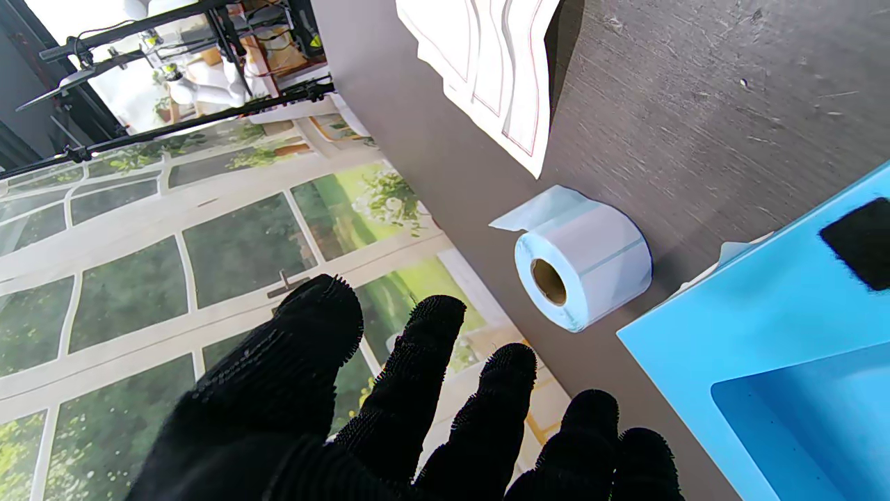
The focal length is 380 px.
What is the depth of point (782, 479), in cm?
19.4
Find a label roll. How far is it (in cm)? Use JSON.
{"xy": [583, 264], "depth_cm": 26.5}
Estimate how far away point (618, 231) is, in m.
0.273
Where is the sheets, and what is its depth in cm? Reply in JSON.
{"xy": [494, 63], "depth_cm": 33.0}
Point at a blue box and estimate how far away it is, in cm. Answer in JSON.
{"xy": [750, 362], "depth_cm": 16.9}
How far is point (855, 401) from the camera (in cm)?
18.8
